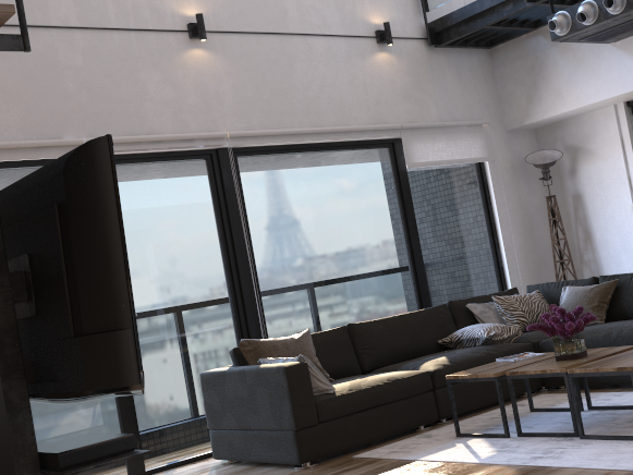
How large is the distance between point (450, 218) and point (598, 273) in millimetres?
1447

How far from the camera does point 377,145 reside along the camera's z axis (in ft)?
25.2

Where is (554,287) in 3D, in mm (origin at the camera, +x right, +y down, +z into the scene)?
(1821, 381, 7306)

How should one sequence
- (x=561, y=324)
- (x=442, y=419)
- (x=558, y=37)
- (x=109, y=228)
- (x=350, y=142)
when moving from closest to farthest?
(x=109, y=228) < (x=561, y=324) < (x=442, y=419) < (x=558, y=37) < (x=350, y=142)

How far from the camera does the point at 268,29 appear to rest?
7.14 m

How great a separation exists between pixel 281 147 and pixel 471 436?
2756mm

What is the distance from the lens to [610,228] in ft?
26.8

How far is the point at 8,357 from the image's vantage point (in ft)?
10.4

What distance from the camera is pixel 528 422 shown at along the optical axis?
5.44m

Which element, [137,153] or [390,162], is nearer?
[137,153]

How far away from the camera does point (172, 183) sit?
6.60m

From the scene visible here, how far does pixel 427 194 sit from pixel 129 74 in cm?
272

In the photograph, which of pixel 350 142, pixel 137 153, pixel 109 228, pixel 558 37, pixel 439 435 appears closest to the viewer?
pixel 109 228

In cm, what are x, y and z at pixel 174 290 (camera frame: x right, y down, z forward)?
(-93, 35, 649)

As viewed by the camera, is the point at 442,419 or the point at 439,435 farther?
the point at 442,419

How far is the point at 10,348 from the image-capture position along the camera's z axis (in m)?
3.17

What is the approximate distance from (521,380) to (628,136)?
2.66 m

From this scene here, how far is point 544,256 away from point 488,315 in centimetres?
167

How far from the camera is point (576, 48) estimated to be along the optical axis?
776 cm

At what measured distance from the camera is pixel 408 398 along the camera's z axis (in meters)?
5.83

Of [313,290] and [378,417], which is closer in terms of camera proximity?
[378,417]

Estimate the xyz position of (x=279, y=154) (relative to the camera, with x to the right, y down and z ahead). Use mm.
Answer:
(-268, -612, 7121)

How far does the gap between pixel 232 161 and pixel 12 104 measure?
5.09 ft
